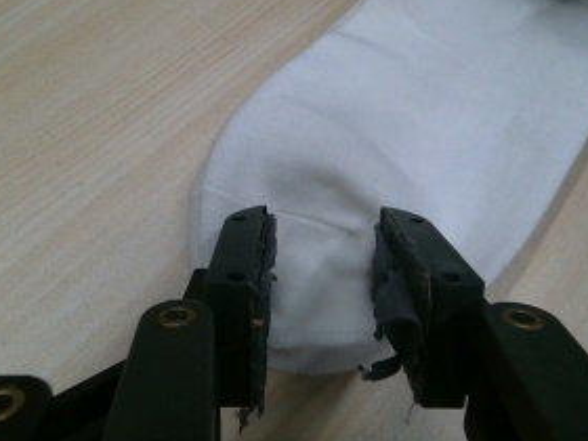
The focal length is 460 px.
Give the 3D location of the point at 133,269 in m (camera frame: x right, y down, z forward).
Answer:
(-0.041, 0.012, 0.114)

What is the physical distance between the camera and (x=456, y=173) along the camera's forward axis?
0.13 metres

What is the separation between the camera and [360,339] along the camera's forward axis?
0.09 m

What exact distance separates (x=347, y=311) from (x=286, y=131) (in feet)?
0.17

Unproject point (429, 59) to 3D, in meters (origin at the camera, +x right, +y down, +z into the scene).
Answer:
(0.046, -0.054, 0.155)

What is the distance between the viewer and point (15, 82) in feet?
0.44

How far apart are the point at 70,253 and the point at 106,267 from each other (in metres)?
0.01

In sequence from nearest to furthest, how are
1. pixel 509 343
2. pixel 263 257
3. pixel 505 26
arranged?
pixel 509 343 → pixel 263 257 → pixel 505 26

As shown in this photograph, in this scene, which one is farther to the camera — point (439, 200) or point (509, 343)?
point (439, 200)

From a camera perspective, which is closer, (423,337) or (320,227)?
(423,337)

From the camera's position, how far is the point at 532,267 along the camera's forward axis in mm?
126

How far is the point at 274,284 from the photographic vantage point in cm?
9.9

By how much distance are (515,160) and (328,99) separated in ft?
0.19

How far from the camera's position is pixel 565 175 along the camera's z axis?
0.449ft

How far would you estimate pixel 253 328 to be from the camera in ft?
0.24

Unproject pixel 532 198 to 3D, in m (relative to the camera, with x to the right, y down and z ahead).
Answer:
(0.068, -0.006, 0.131)

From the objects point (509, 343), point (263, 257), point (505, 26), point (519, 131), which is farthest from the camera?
point (505, 26)

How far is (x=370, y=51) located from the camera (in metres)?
0.15

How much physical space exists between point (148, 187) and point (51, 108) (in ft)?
0.13

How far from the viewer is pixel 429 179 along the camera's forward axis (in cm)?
12.7

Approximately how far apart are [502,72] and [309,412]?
0.423 feet

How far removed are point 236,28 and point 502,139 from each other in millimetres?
93

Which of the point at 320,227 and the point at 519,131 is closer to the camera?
the point at 320,227
